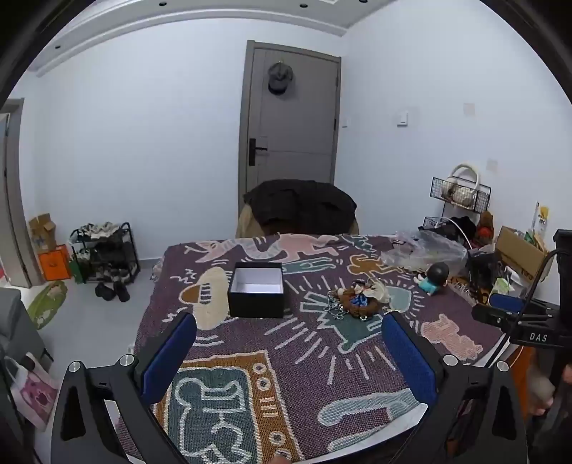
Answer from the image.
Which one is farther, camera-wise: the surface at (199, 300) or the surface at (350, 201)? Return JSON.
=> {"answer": "surface at (350, 201)"}
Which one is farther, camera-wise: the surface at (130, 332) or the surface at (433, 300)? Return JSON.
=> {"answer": "surface at (130, 332)"}
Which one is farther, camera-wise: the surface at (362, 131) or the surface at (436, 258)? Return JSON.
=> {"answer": "surface at (362, 131)"}
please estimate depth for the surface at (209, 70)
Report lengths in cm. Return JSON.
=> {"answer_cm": 126.1}
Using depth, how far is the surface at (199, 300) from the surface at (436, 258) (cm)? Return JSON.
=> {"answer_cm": 60.4}
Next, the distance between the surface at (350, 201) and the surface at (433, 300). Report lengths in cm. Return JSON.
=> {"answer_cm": 63.4}
